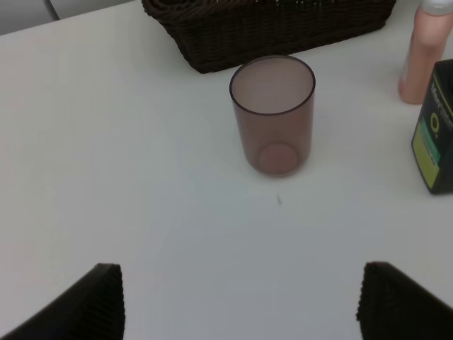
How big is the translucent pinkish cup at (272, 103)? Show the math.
True size: about 10.6 cm
Endpoints: (272, 56), (272, 175)
Apparent size = 175 - 56 = 119 px
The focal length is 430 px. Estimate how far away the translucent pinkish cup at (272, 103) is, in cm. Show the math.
Distance from the camera = focal length * true size / apparent size = 430 * 10.6 / 119 = 38.3 cm
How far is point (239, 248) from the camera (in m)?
0.367
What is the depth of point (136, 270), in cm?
36.6
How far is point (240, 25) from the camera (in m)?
0.442
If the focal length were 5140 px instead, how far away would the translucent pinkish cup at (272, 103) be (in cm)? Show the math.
Distance from the camera = focal length * true size / apparent size = 5140 * 10.6 / 119 = 457.8 cm
